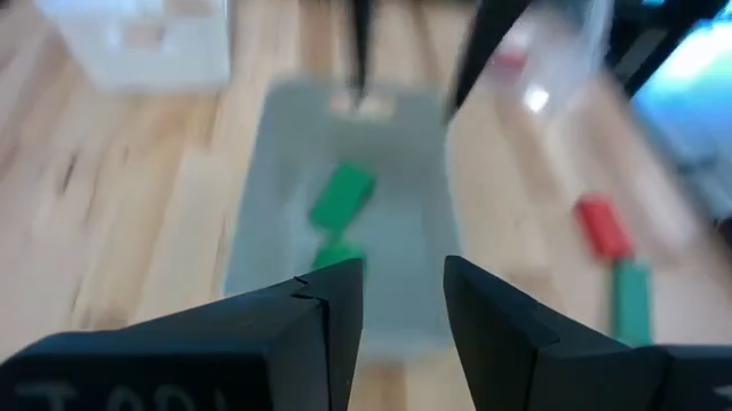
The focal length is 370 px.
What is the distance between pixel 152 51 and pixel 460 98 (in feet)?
0.920

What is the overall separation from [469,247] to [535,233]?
0.222 ft

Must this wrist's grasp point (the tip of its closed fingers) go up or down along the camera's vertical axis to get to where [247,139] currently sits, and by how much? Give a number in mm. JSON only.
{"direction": "up", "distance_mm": 83}

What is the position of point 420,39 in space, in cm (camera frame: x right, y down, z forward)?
(6.6, -22.4, 48.6)

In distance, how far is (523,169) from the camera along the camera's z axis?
37.4cm

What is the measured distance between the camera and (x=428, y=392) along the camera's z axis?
0.794 ft

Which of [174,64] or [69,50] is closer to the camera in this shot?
[174,64]

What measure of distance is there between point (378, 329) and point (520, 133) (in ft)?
0.901

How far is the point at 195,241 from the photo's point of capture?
27.8cm

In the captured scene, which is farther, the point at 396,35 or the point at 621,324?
the point at 396,35

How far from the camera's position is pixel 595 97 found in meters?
0.466

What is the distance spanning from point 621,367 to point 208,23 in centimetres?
36.8

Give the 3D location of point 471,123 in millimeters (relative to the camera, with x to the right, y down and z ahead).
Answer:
(111, -93, 402)

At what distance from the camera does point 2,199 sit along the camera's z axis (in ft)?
0.898

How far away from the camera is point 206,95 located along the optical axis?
1.206 ft

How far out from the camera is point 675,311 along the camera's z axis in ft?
0.998

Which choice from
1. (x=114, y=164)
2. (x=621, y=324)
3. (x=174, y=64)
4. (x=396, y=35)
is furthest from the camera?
(x=396, y=35)

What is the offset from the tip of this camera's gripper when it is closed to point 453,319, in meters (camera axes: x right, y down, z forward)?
(0.011, 0.009, -0.015)

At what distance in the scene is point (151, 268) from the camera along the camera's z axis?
26.1cm

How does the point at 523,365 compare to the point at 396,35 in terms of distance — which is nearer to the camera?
the point at 523,365

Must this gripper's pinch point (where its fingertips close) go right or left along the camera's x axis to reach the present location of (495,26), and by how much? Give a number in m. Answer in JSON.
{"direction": "right", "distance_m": 0.053}

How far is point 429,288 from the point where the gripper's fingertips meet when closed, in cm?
18.1

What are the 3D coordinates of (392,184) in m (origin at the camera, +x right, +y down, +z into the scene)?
(0.021, -0.022, 0.333)

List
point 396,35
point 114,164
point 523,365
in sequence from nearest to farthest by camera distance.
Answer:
point 523,365 → point 114,164 → point 396,35

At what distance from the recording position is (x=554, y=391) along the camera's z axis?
0.054 meters

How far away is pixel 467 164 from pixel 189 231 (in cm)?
25.6

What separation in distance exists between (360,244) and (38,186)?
0.254 meters
